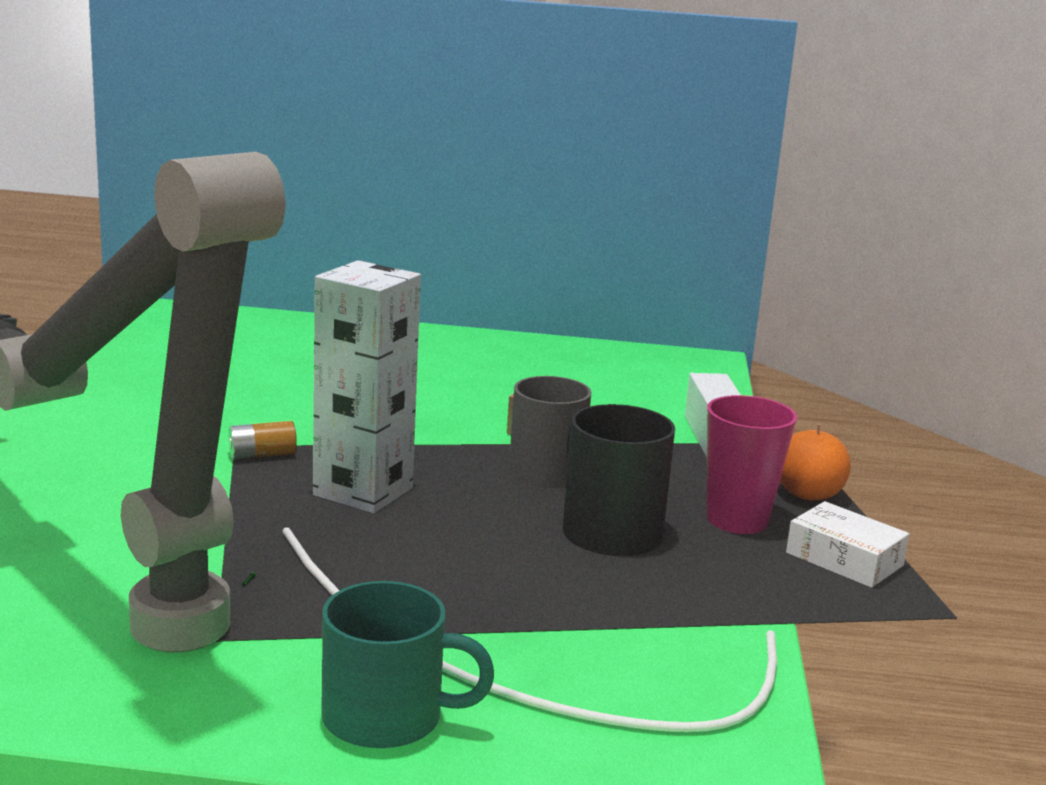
At what distance from the camera does the battery at column 262, row 440 appear?
=> 4.2 ft
So how far is the battery at column 262, row 440 from the spot at pixel column 125, row 147?
=> 1.9 ft
The box at column 847, row 543 is how far from the camera?
=> 3.7 ft
Let me know the depth of the mug at column 544, row 428.
=> 4.1 ft
I'd like the distance from the camera to the cup at column 745, row 460.
=> 3.8 ft
what is distance of the spot at pixel column 642, row 428 to the camera
=> 3.9 ft
How far does the spot at pixel column 269, row 448 lie from the point of view of this shot?
=> 4.2 ft
How far does the spot at pixel column 254, row 387 lie from the point of view of this shot?
=> 4.8 ft
